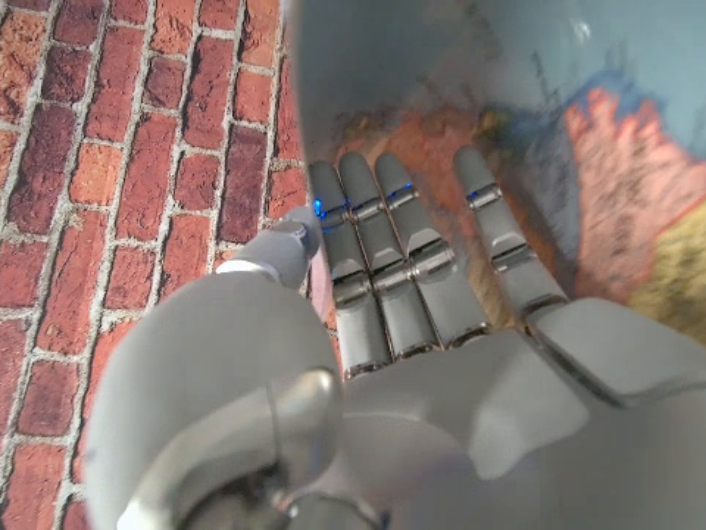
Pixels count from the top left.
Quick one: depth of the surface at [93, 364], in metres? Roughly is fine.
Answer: Approx. 0.44 metres
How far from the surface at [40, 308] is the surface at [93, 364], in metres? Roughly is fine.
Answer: Approx. 0.10 metres
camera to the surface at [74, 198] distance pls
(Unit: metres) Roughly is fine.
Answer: Approx. 0.48 metres
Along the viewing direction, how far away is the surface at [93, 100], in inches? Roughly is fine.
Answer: Approx. 20 inches
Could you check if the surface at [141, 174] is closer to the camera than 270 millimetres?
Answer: Nope
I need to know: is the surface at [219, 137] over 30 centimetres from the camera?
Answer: Yep
